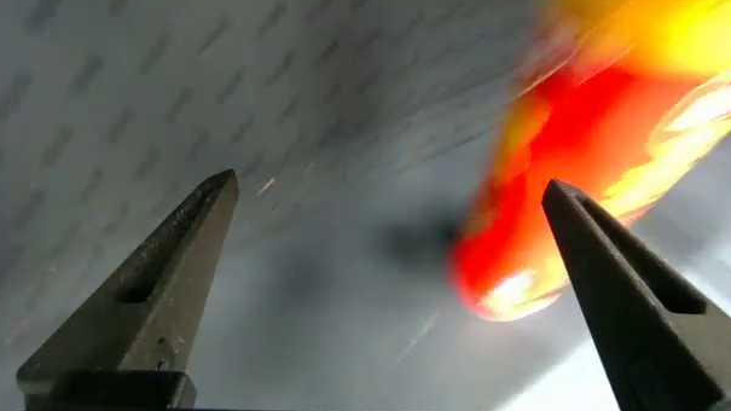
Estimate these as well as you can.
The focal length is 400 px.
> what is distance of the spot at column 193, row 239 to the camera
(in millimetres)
92 millimetres
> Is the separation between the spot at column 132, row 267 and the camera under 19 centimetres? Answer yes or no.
yes
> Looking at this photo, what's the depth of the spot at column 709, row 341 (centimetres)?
7 centimetres
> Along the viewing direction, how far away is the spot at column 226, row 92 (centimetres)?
18 centimetres
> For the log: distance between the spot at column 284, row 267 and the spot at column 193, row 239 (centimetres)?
16 centimetres
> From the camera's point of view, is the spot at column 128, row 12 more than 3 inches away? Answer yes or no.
yes
